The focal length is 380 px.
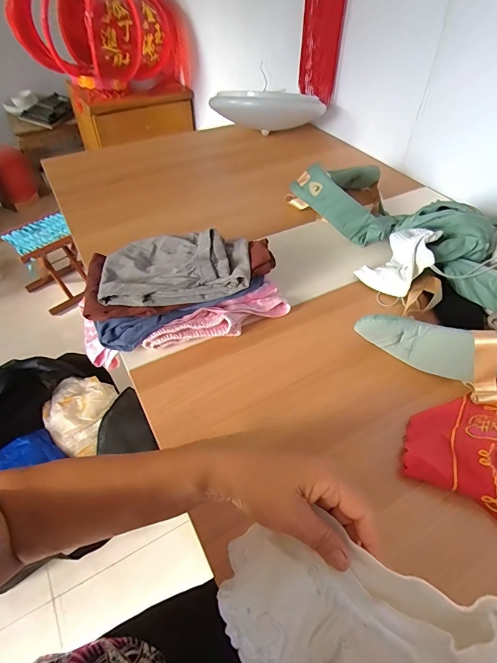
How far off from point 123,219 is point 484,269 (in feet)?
2.26

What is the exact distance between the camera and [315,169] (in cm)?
74.3

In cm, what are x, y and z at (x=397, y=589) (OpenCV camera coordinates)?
(10.2, 17.7, 26.1)

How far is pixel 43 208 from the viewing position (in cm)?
229.3

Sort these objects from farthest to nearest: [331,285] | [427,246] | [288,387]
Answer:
1. [331,285]
2. [427,246]
3. [288,387]

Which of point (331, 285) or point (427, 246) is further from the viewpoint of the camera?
point (331, 285)

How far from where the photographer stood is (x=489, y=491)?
15.93 inches

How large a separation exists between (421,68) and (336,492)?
1.13m

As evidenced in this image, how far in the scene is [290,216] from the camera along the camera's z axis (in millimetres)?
821

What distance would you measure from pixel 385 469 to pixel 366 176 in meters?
0.69

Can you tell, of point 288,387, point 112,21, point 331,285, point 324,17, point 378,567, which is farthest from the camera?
point 112,21

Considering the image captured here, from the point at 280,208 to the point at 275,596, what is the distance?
0.73m

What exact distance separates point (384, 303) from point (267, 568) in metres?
0.47

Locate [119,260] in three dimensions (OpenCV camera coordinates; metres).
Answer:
(-0.209, -0.114, 0.612)

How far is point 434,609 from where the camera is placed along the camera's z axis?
0.24 m

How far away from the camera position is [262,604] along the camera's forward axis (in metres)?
0.27

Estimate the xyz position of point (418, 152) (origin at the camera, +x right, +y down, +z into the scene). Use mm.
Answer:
(419, -442, 936)

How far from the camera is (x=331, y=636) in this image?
27.3 centimetres

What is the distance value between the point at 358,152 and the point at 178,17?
129.2cm

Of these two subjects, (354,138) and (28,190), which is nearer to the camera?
(354,138)

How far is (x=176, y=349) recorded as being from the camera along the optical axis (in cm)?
56.1

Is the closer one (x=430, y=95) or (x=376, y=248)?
(x=376, y=248)

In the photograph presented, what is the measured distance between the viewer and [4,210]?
2.21 m
